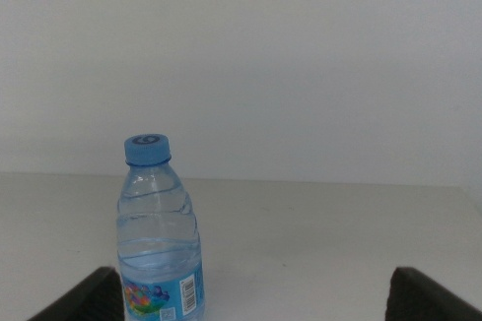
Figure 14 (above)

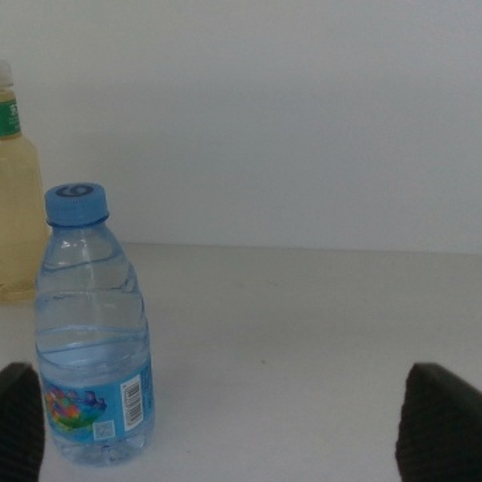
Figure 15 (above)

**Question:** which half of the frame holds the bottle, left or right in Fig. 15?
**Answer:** Left.

